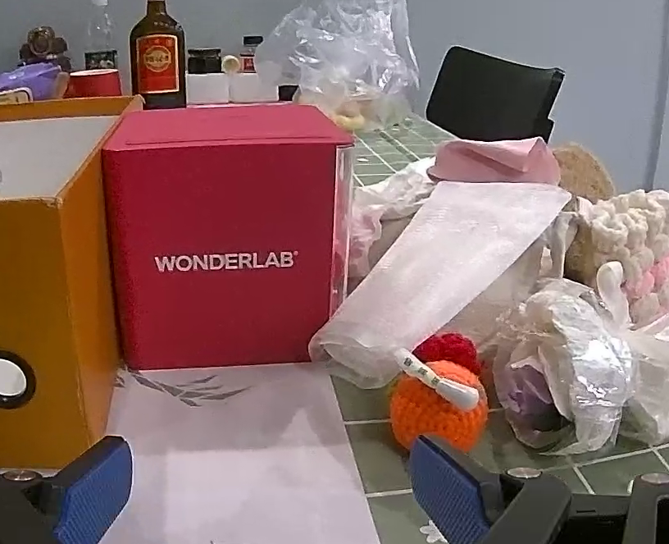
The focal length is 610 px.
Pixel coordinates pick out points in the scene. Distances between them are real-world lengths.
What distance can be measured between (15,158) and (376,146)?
1.633 feet

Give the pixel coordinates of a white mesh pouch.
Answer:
[440,269]

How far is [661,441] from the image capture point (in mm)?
265

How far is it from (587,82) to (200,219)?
1.40 meters

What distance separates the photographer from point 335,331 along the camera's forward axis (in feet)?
0.96

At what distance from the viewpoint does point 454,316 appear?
0.929ft

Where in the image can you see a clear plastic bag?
(350, 31)

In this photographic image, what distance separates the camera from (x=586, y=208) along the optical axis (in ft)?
1.11

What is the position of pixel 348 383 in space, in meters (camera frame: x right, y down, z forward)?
(0.007, 0.057, 0.314)

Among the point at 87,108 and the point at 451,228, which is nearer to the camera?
the point at 451,228

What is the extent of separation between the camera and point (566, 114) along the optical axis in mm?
1429

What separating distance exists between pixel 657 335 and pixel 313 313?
0.582ft

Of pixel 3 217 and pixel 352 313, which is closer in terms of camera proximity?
pixel 3 217

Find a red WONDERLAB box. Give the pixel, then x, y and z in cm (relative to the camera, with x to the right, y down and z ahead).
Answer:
(223,253), at (-5.4, -0.9, 29.6)

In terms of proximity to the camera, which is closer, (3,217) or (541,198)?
(3,217)

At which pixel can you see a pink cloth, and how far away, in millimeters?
[493, 161], 389 millimeters

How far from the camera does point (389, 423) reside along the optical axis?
0.29 m

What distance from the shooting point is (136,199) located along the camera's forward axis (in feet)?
0.90

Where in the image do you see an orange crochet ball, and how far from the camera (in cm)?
(436, 409), 24.5 cm

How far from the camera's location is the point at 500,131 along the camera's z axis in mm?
882

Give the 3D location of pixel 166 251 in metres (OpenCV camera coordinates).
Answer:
(-0.081, -0.010, 0.289)

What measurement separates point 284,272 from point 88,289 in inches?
4.02
